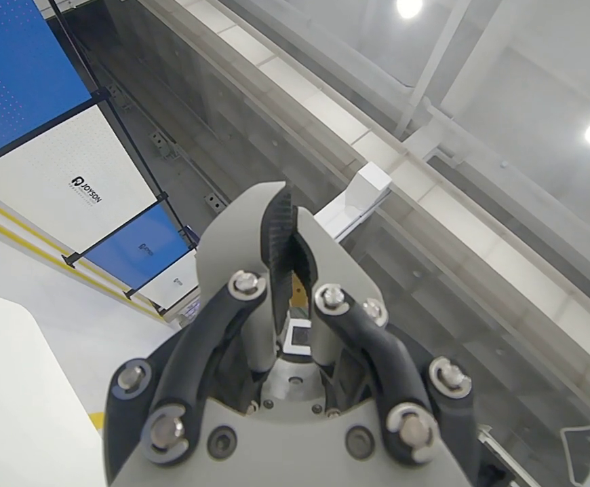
**Question:** How far from the camera would you say point [91, 331] is?
**Answer:** ~2.58 m.

**Question:** How far from the camera would you say point [51, 166] is?
**Answer:** ~2.30 m.

**Question:** How far from the camera would you say point [220, 34] is?
**Answer:** ~7.59 m.

**Question:** How far from the camera would you say point [37, 224] is?
**Answer:** ~2.59 m.

